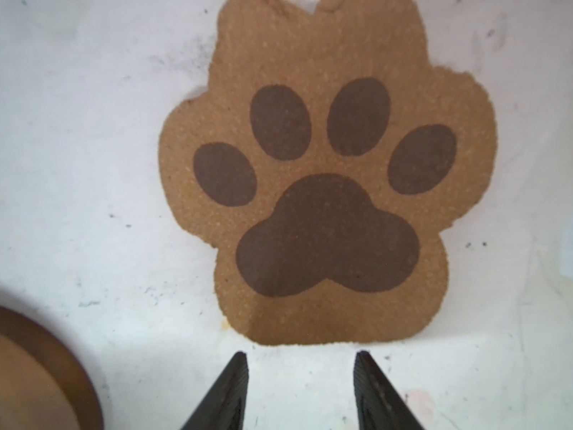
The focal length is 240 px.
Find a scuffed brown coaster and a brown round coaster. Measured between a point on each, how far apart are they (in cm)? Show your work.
Scuffed brown coaster: pixel (327, 157), depth ≈ 8.5 cm
Brown round coaster: pixel (29, 388), depth ≈ 10.6 cm
Gap across the image ≈ 15.7 cm
Depth gap = 10.6 - 8.5 = 2.1 cm
Distance = sqrt(gap across the image^2 + depth gap^2) = sqrt(15.7^2 + 2.1^2) = 15.8 cm
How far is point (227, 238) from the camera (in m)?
0.093
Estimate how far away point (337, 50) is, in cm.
7.9
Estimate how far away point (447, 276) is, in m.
0.091
